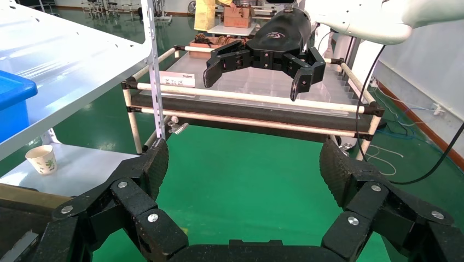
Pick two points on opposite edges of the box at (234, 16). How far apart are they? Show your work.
Actual size: about 38.3 cm
Opposite edges: (224, 16), (251, 18)
Size in the image = sqrt((251 - 224)^2 + (18 - 16)^2) = 27 px
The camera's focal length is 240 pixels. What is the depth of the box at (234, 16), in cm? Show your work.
Distance from the camera = focal length * actual size / size in the image = 240 * 38.3 / 27 = 340.4 cm
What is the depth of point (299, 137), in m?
1.032
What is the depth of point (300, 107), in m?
1.001
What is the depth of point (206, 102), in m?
1.050
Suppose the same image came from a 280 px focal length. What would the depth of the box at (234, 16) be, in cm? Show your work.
Distance from the camera = focal length * actual size / size in the image = 280 * 38.3 / 27 = 397.2 cm
